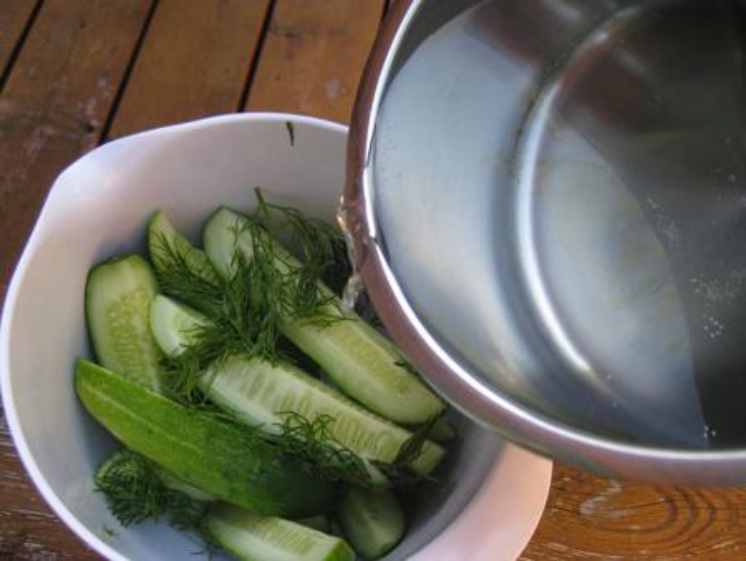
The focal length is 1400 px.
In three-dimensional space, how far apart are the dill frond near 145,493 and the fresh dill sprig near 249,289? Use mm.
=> 91 millimetres
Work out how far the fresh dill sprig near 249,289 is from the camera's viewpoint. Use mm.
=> 563 millimetres
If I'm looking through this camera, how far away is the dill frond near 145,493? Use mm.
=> 537 millimetres
